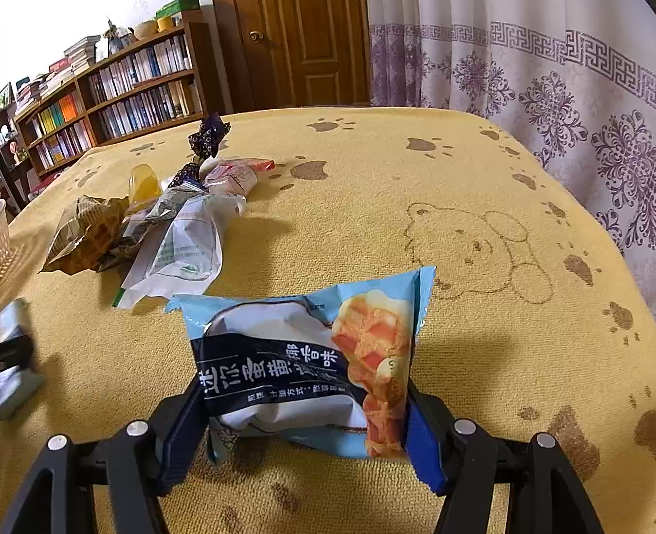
### Of the point at (506, 274) and the point at (143, 363), which has the smaller depth?
the point at (143, 363)

### Of the point at (464, 416) and the point at (298, 348), which has the smaller depth?
the point at (298, 348)

### Of the point at (533, 251) and the point at (284, 430), which has the smaller depth?
the point at (284, 430)

### So how far away from us is the point at (178, 271) in this picture?
16.7 centimetres

### Report the point-to-point distance between the point at (464, 416) and the point at (298, 348).
8.4 centimetres

### Can you measure the point at (533, 251) to the point at (143, 363)?
26.8 centimetres

### Roughly how far is the point at (506, 274) from the point at (178, 271) in the actual scene?
20.7 centimetres

